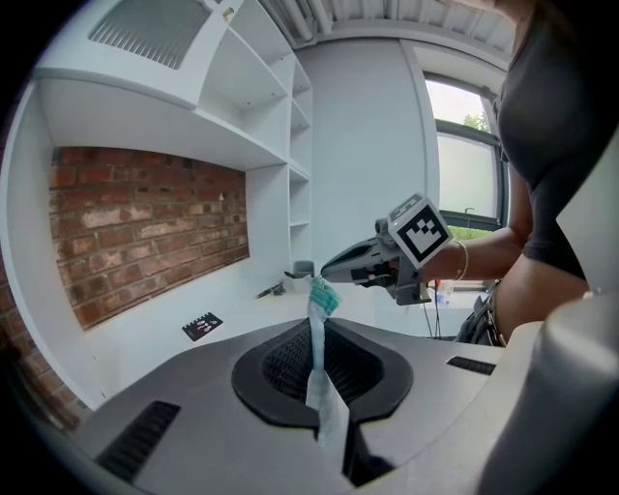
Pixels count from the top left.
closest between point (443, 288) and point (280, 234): point (280, 234)
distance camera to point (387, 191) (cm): 83.1
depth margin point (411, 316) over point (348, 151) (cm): 17.0
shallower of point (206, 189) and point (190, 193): point (190, 193)
